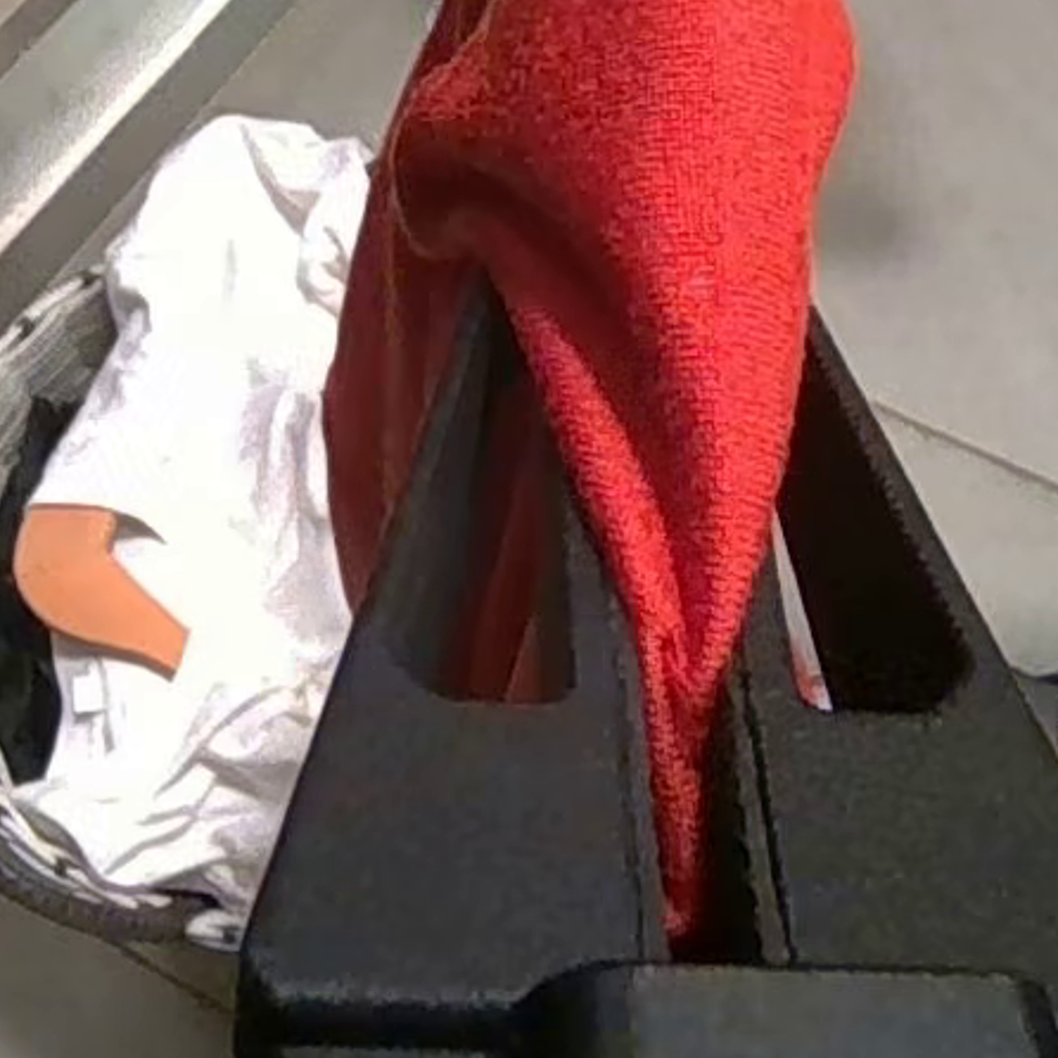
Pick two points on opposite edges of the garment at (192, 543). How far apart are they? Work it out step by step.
Actual size: about 40.0 cm
Edge pixels: (173, 887), (216, 122)
Size in pixels = sqrt((216 - 173)^2 + (887 - 122)^2) = 766 px
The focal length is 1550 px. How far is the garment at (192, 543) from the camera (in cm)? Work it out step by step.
Depth = focal length * actual size / size in pixels = 1550 * 40.0 / 766 = 80.9 cm
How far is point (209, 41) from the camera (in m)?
1.321
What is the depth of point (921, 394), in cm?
123.1
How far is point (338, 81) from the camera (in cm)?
140.8
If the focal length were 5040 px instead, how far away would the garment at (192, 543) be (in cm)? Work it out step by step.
Depth = focal length * actual size / size in pixels = 5040 * 40.0 / 766 = 263.2 cm
